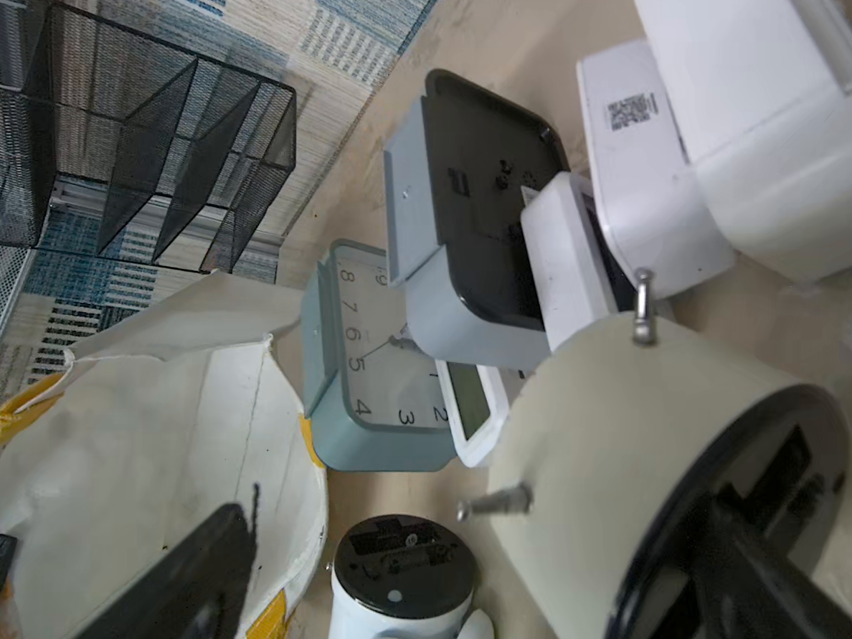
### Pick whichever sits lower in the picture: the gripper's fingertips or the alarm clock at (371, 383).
the gripper's fingertips

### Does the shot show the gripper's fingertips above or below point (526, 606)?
above

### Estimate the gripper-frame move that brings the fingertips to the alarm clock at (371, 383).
2.5 inches left, 4.2 inches down, 6.7 inches forward

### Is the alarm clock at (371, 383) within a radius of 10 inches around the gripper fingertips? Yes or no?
yes

